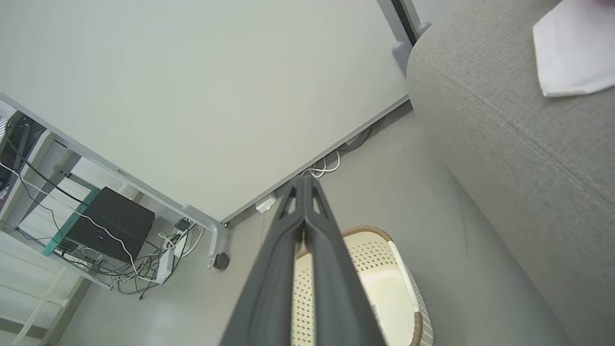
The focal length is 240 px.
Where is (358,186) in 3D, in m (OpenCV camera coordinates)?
(0.170, 0.048, 0.757)

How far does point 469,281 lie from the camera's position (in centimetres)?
42.7

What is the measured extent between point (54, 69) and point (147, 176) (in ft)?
1.332

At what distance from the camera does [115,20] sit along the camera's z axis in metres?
0.550

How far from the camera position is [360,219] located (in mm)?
669

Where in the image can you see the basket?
[384, 260]

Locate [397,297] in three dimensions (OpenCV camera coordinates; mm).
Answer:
(190, 261, 479)

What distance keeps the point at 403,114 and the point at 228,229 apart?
0.910 meters

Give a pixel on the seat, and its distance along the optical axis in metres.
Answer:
[504, 144], 0.214 metres

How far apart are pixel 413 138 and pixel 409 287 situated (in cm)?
51.9

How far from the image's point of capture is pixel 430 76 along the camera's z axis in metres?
0.337

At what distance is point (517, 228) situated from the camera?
0.233 meters

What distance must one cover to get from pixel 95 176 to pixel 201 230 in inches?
62.81

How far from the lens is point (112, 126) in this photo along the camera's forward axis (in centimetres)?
72.1

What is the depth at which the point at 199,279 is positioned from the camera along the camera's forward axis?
102.0cm

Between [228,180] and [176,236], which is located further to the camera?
[176,236]

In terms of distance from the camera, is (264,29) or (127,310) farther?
(127,310)

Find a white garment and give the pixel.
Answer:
(572, 53)

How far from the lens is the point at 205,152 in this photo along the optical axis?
2.655ft

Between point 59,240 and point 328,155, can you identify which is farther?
point 59,240
